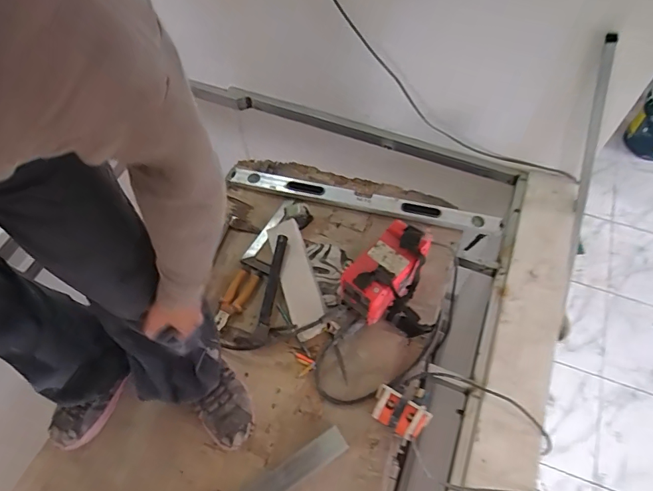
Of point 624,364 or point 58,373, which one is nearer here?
point 58,373

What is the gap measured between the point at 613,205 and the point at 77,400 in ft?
7.529

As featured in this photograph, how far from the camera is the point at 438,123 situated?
124.7cm

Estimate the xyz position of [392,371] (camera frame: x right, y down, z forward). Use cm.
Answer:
(14.7, 27.8, 95.8)

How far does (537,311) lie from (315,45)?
90.8 cm

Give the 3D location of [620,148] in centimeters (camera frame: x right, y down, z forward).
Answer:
(156.0, -51.4, 223.3)

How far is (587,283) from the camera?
177.2 centimetres

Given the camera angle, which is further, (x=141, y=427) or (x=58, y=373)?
(x=141, y=427)

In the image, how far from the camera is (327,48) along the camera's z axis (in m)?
1.175

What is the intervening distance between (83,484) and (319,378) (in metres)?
0.493

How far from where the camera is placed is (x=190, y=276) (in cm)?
54.5

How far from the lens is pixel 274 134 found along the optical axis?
1508mm

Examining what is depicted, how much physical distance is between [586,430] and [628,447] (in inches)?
5.83

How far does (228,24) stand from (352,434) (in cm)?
121.1

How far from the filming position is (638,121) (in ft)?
6.899

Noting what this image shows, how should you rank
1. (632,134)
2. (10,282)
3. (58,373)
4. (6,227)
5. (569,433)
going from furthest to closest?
(632,134)
(569,433)
(58,373)
(10,282)
(6,227)

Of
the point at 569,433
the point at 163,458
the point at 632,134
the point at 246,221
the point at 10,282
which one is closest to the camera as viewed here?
the point at 10,282

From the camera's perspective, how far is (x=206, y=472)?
863 millimetres

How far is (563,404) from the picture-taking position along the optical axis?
5.071 feet

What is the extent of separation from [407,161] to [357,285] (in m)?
0.615

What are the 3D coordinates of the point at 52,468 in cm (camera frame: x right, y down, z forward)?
(-53.6, 43.5, 88.2)

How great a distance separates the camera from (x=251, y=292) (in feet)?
3.436

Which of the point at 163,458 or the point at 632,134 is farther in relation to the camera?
the point at 632,134
